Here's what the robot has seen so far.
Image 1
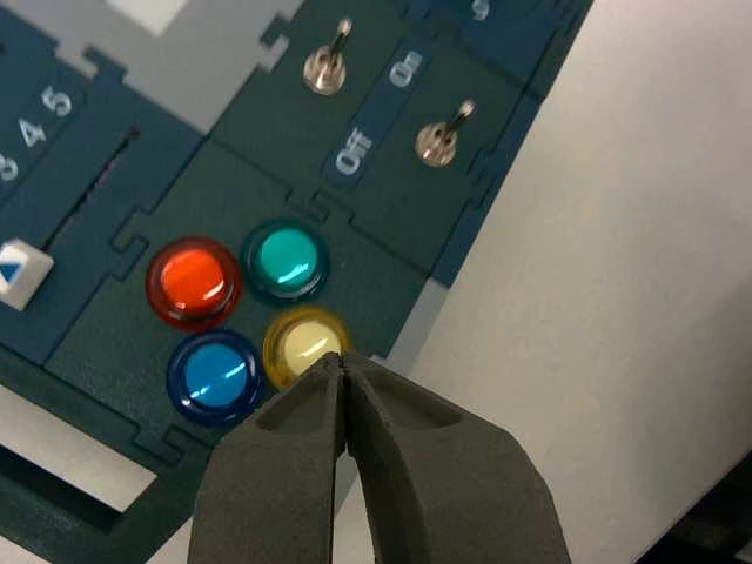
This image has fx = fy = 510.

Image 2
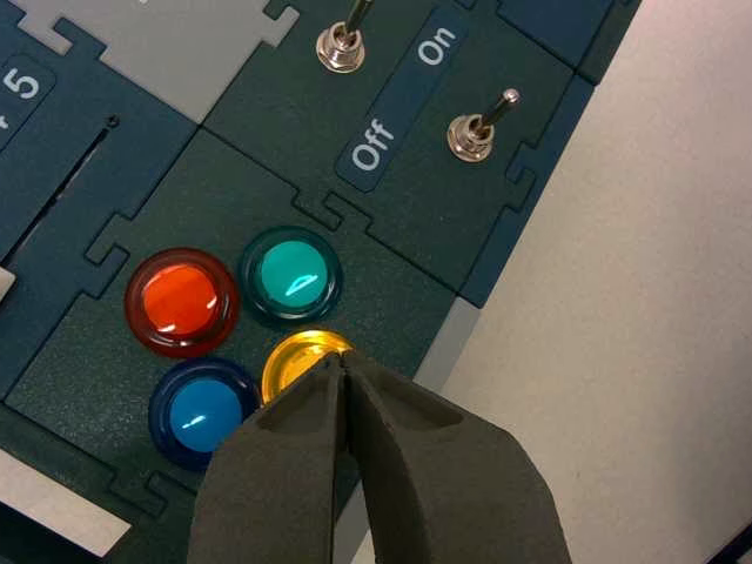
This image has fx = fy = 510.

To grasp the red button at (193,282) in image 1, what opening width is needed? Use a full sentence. The estimated width of the red button at (193,282) in image 1 is 3.2 cm.
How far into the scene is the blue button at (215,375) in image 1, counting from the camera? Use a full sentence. In camera coordinates, the blue button at (215,375) in image 1 has a depth of 16.7 cm.
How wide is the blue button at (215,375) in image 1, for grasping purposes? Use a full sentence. The real-world width of the blue button at (215,375) in image 1 is close to 3.1 cm.
